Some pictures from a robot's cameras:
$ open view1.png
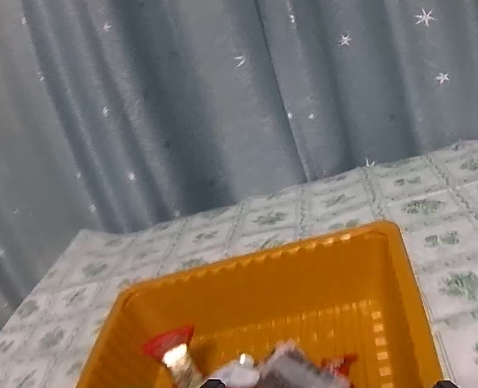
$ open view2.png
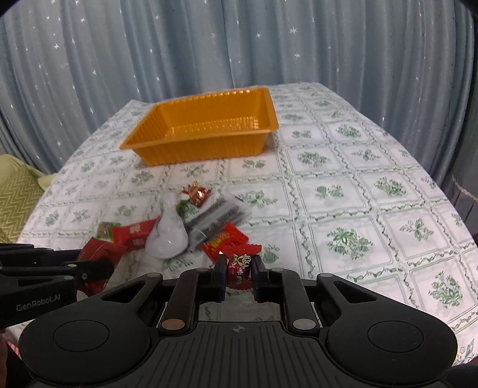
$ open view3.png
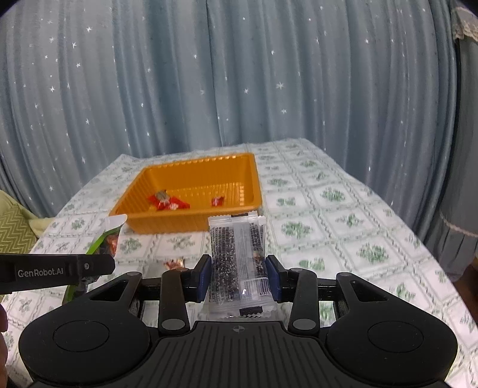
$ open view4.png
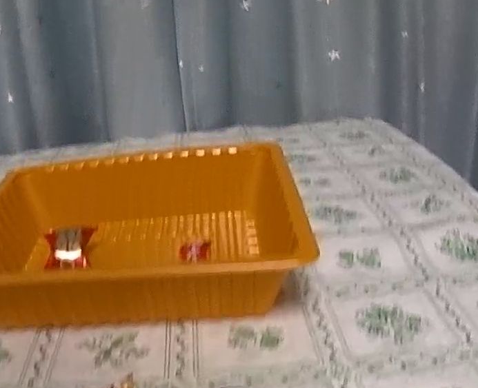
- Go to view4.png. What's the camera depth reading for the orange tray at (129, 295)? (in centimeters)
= 34.4
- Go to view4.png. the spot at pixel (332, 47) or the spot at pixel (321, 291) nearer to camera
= spot at pixel (321, 291)
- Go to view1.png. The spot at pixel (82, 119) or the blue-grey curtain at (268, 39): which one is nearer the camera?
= blue-grey curtain at (268, 39)
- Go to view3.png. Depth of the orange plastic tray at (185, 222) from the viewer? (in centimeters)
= 37.8
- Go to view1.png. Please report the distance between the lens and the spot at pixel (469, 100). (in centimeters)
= 67.2
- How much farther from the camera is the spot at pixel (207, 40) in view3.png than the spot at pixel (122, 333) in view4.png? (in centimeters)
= 28.2
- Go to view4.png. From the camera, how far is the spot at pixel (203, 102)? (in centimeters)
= 87.1
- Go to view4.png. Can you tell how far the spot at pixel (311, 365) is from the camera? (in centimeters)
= 31.7
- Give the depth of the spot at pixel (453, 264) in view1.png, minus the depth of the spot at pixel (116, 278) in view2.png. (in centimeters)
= 17.1
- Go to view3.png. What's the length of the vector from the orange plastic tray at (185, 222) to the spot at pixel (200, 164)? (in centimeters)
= 18.5
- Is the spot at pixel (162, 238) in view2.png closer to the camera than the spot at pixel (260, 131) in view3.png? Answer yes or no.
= yes
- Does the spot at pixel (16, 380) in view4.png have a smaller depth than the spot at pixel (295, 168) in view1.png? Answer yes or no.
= yes
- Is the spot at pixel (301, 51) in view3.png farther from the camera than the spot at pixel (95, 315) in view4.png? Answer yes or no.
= yes
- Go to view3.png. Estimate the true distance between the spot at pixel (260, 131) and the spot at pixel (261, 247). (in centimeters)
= 81.6
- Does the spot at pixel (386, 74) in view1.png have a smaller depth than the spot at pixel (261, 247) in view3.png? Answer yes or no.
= no
